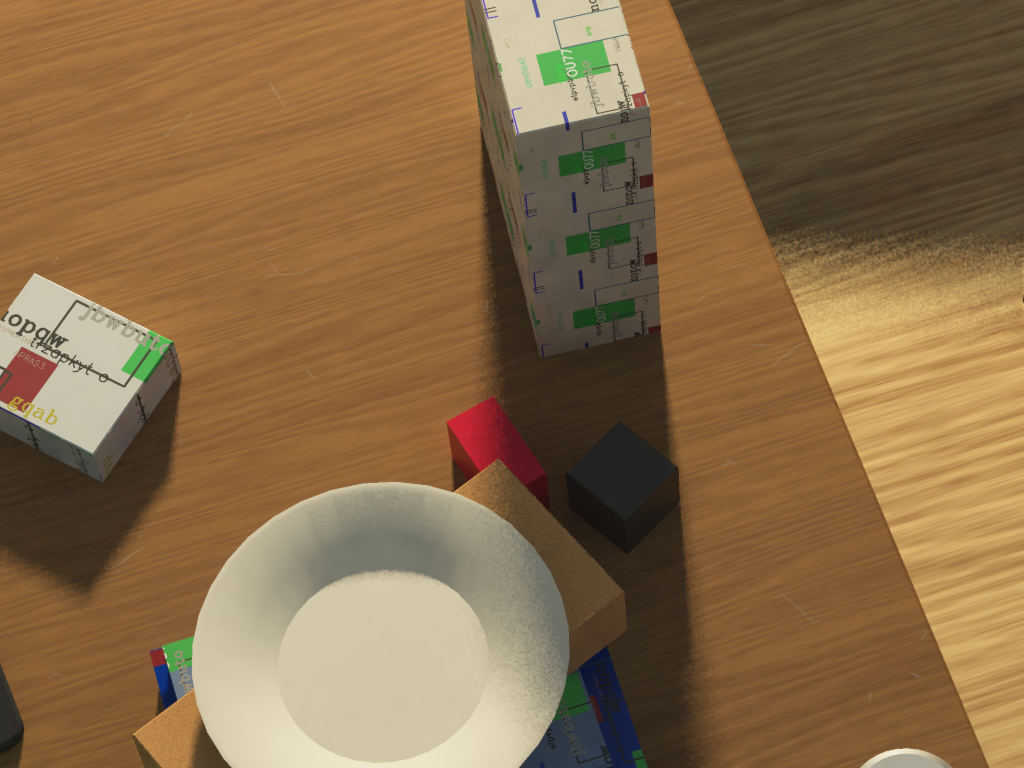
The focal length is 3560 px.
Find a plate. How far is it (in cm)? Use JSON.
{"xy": [381, 637], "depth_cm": 162.0}
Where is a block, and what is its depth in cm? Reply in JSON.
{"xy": [623, 487], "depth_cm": 170.8}
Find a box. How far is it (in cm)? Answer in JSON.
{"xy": [570, 165], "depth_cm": 163.9}
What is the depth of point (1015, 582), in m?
2.538
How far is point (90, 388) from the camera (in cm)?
176.2
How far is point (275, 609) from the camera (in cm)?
162.5
